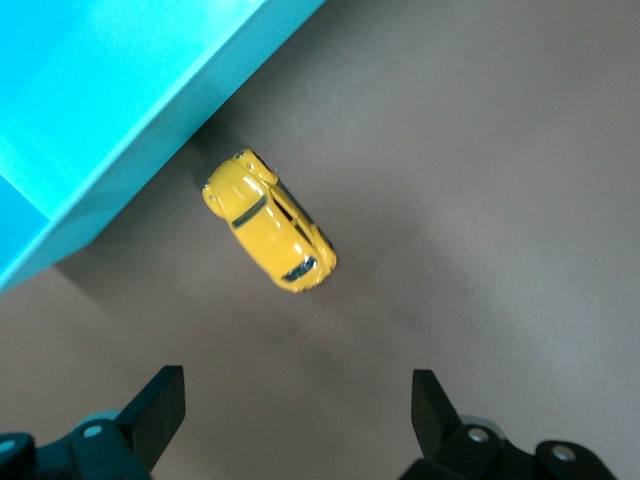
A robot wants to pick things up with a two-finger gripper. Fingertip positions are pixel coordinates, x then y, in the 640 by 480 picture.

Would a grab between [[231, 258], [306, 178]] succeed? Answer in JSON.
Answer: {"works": true}

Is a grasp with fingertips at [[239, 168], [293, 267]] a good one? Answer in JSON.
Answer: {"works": false, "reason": "too_narrow"}

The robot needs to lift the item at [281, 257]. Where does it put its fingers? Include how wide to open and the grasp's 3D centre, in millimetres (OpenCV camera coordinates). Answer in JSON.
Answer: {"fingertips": [[240, 251], [305, 194]], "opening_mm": 64, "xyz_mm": [-36, -15, 277]}

